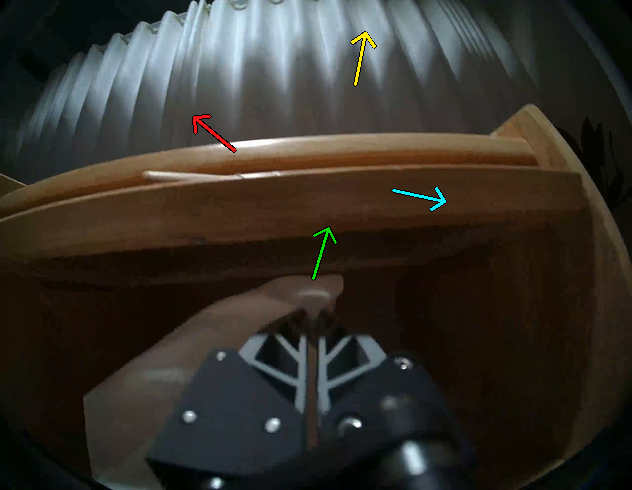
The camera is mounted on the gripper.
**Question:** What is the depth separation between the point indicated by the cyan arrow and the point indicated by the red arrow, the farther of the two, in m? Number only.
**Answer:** 0.975

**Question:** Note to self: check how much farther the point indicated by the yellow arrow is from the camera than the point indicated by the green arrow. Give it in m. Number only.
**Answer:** 1.083

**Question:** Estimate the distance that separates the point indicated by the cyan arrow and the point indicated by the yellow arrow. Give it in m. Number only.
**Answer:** 1.605

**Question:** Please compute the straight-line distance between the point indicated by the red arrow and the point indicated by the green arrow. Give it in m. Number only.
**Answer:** 1.269

